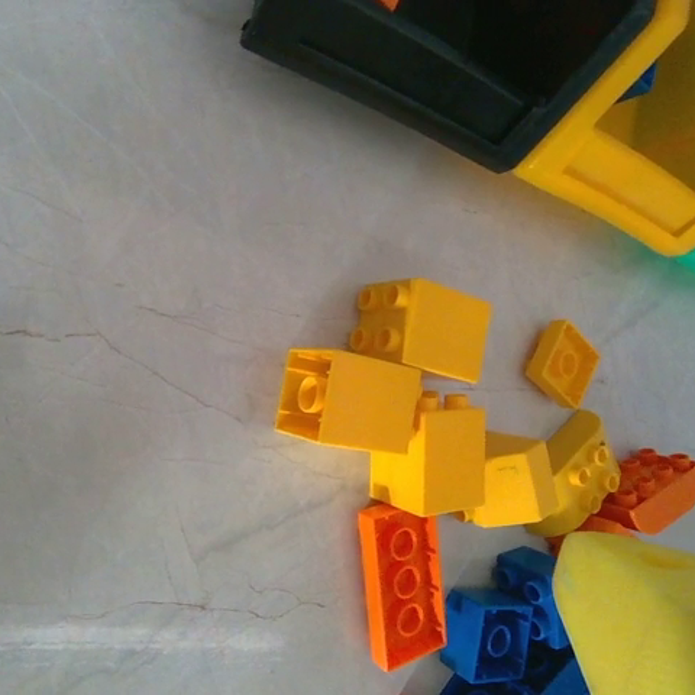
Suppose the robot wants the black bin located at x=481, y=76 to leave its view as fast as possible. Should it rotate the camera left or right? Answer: left
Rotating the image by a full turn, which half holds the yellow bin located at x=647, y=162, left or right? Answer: right
